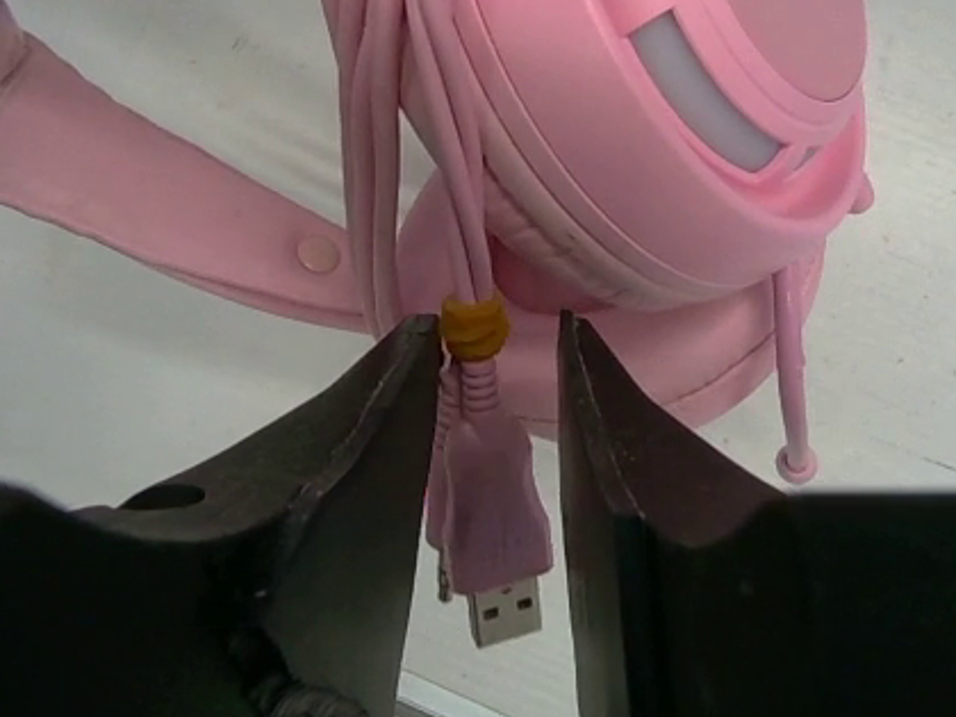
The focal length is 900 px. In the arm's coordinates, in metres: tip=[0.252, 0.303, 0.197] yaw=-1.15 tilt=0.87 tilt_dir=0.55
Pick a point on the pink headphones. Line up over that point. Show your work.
Pink headphones: at (681, 23)
Going straight down, the gripper lands at: (495, 340)
Error right in the image ≈ 0.030 m
Error up in the image ≈ 0.049 m
Image right, in the arm's axes = (cos(yaw), sin(yaw)) = (cos(-1.15), sin(-1.15)) = (0.408, -0.913)
Image up, in the arm's axes = (-sin(yaw), cos(yaw)) = (0.913, 0.408)
Move = error right × image right + error up × image up = 0.030 × (0.408, -0.913) + 0.049 × (0.913, 0.408) = (0.057, -0.007) m
Target = tip + move = (0.252, 0.303) + (0.057, -0.007) = (0.309, 0.296) m
Distance to move = √(0.057² + (-0.007)²) = 0.057 m
Lined up to begin with (within 0.02 m)? 0.057 ≥ 0.02, so no
